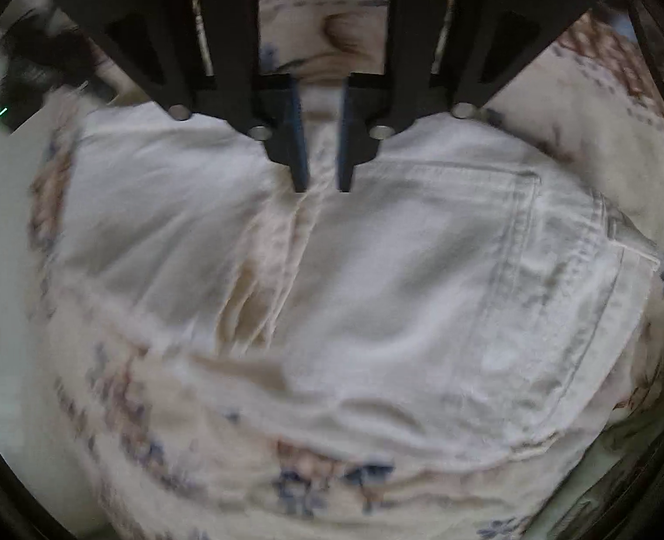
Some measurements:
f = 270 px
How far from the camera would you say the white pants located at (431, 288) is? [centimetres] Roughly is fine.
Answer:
Approximately 12 cm.
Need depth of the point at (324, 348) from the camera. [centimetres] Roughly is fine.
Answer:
Approximately 14 cm.
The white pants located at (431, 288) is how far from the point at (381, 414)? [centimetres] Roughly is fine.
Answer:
Approximately 8 cm.
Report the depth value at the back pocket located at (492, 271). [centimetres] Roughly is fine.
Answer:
Approximately 11 cm.
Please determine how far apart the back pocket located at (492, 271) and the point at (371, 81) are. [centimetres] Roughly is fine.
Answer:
Approximately 10 cm.
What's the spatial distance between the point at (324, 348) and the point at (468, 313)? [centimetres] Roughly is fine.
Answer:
Approximately 8 cm.
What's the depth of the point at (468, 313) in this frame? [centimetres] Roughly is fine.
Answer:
Approximately 12 cm.
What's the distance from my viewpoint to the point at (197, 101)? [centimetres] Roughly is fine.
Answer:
Approximately 6 cm.
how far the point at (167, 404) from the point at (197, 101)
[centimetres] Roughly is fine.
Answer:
Approximately 28 cm.
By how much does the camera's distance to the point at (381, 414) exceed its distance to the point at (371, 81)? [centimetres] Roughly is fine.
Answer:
Approximately 8 cm.
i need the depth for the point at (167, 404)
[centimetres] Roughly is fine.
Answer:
Approximately 22 cm.
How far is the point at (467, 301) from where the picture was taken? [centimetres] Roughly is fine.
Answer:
Approximately 12 cm.
